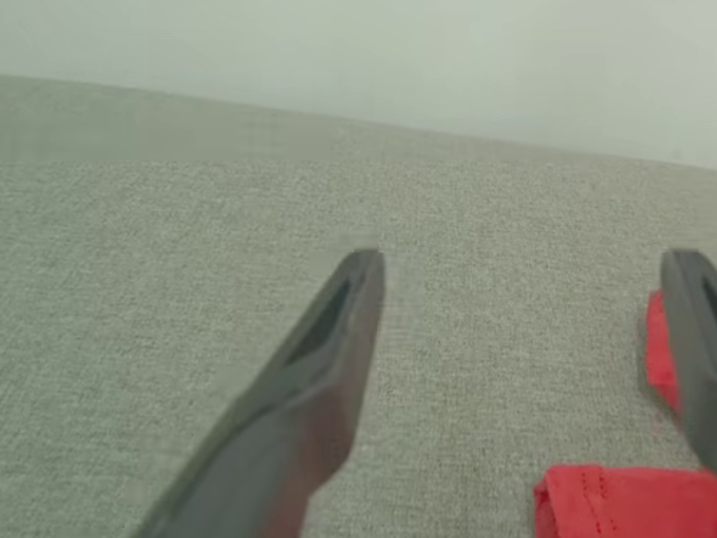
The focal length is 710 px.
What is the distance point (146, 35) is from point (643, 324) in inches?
16.80

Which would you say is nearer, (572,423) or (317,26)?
(572,423)

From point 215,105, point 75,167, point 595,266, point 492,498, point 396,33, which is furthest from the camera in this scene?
point 396,33

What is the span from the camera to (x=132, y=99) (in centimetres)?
39.6

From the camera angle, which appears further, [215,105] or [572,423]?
[215,105]

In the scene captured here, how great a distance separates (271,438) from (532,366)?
17.4 centimetres

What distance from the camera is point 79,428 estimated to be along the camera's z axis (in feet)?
0.720

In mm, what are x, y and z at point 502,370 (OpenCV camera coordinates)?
(48, 34, 236)

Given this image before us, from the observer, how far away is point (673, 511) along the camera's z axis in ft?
0.593

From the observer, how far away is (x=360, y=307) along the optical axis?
9.7 centimetres

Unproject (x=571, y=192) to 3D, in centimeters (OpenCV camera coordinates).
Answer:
(10.5, -3.7, 33.8)

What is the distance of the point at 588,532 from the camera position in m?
0.177

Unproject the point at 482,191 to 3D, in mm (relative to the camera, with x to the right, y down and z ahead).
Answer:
(58, -37, 329)

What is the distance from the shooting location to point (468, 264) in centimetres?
28.1

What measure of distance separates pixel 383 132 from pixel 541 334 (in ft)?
0.573

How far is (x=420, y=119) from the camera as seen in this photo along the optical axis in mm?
550

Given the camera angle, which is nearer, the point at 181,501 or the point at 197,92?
the point at 181,501

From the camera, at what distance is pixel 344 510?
199 millimetres

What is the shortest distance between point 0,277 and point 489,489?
18.1 cm

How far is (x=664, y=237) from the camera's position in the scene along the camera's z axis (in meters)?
0.307

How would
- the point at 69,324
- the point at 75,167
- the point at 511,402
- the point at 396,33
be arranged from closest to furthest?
1. the point at 511,402
2. the point at 69,324
3. the point at 75,167
4. the point at 396,33

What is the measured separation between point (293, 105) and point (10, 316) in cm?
33.7
